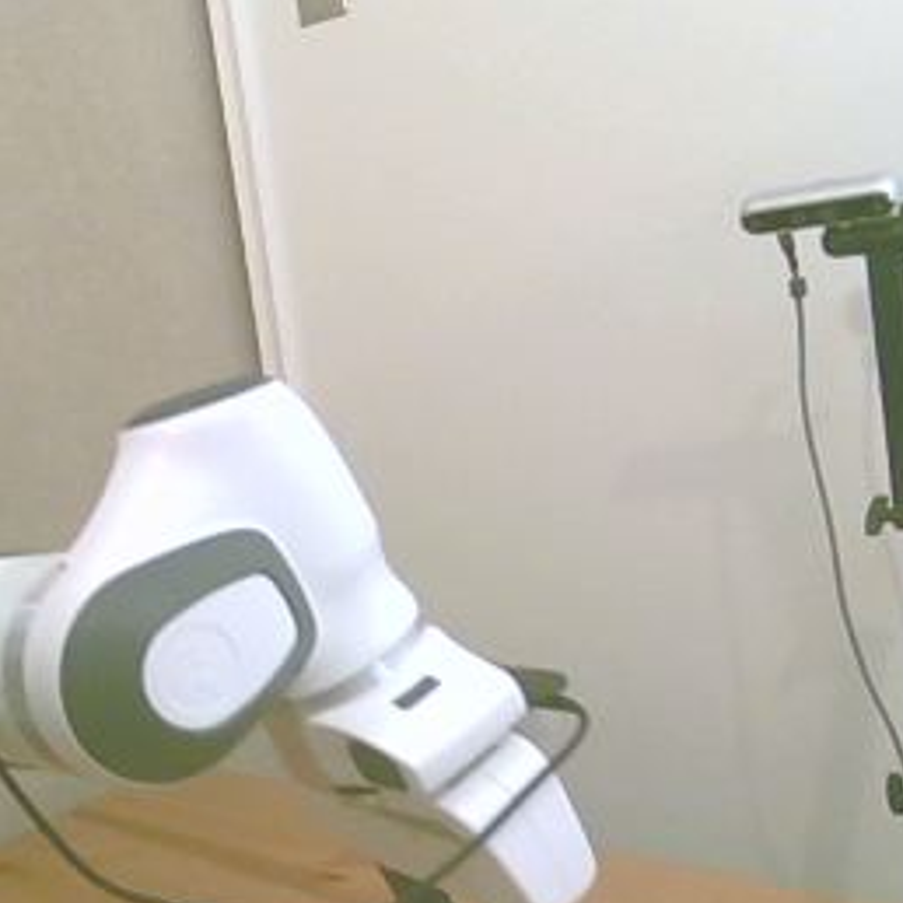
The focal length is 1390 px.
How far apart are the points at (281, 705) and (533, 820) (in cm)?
11.8
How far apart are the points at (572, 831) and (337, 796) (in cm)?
14.3
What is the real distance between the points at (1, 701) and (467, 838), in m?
0.201
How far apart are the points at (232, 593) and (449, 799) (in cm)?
12.4
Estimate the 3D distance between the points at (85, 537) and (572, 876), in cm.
24.4
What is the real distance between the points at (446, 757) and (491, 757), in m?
0.024
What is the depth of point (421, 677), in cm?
58.8
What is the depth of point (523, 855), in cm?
56.7
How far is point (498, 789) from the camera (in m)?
0.566
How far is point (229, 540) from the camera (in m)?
0.535
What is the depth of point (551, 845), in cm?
57.4
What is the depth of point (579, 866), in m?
0.582
